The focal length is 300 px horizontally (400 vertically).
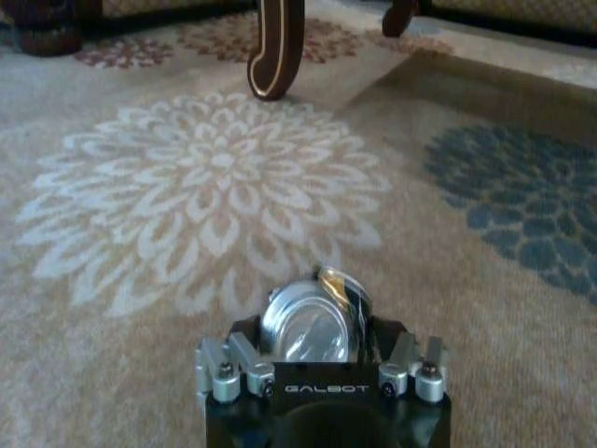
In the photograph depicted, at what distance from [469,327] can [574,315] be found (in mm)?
104

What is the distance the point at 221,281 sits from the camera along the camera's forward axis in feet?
0.90

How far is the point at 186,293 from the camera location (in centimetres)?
26.4

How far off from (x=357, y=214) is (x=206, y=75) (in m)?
0.47

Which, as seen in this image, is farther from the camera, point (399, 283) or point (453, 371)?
point (399, 283)

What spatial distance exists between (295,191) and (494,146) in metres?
0.36

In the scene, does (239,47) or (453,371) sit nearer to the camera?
(453,371)

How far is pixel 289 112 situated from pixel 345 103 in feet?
0.40

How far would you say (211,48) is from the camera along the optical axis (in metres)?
0.81

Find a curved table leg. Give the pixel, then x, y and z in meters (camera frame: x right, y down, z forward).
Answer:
(276,56), at (-0.043, -0.230, 0.537)

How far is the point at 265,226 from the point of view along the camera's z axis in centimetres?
33.0

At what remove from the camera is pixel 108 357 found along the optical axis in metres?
0.22

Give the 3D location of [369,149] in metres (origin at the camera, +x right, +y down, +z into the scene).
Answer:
(0.107, -0.092, 0.468)

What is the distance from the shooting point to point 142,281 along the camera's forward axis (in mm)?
270

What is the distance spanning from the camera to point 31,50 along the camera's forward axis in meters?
0.66

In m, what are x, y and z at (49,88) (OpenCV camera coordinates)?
(-0.467, -0.196, 0.559)

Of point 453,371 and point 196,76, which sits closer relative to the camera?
point 453,371

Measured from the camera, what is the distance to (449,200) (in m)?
0.39
